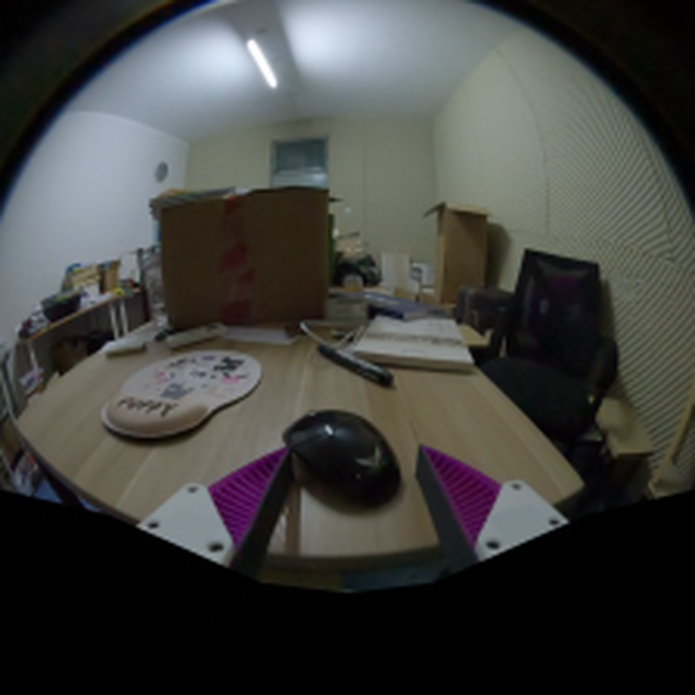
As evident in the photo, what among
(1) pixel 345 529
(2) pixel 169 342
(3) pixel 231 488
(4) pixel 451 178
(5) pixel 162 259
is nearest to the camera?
(3) pixel 231 488

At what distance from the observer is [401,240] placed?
3632 mm

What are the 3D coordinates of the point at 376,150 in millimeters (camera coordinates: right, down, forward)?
(422, -2853, 3167)

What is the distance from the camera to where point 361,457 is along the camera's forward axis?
168 millimetres

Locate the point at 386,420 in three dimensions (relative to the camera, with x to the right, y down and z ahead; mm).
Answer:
(38, 73, 262)

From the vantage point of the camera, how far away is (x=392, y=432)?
0.796 feet

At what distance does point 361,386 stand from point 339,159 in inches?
157.47

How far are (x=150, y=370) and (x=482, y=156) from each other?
285.9cm

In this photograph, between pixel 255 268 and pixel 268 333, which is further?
pixel 255 268

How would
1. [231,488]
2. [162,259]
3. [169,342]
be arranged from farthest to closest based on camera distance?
1. [162,259]
2. [169,342]
3. [231,488]

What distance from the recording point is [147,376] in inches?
13.10

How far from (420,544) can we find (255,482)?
10.5cm

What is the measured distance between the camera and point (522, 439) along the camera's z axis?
0.213 meters

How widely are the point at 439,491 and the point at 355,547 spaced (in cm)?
7.2

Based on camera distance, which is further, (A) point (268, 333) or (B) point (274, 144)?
(B) point (274, 144)

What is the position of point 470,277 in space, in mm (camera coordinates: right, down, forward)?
(995, -563, 2007)

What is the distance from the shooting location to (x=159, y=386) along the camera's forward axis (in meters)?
0.310

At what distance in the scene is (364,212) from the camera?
11.510ft

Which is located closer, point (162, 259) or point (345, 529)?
point (345, 529)

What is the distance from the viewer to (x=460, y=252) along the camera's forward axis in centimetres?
194.3

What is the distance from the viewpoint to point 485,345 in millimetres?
1310

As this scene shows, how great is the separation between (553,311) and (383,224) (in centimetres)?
304.4

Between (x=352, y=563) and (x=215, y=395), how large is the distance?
0.244 m
